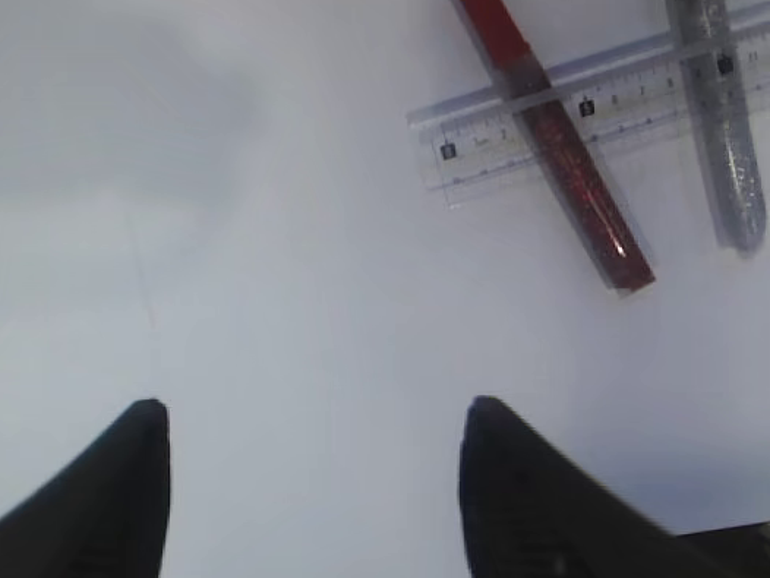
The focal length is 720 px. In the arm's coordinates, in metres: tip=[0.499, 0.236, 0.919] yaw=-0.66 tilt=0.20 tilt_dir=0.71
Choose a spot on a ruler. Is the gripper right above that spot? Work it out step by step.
Ruler: at (621, 92)
Going straight down, the gripper lands at: (293, 273)
Offset right in the picture ≈ 0.114 m
Offset up in the picture ≈ 0.067 m
Picture right, in the arm's axes = (cos(yaw), sin(yaw)) = (cos(-0.66), sin(-0.66)) = (0.790, -0.613)
Picture up, in the arm's axes = (-sin(yaw), cos(yaw)) = (0.613, 0.790)
Move = offset right · picture right + offset up · picture up = 0.114 · (0.790, -0.613) + 0.067 · (0.613, 0.790) = (0.131, -0.017) m
New position = tip + move = (0.499, 0.236) + (0.131, -0.017) = (0.630, 0.219) m
Distance to move = √(0.131² + (-0.017)²) = 0.132 m
Lined up (within 0.02 m)? 0.132 ≥ 0.02, so no
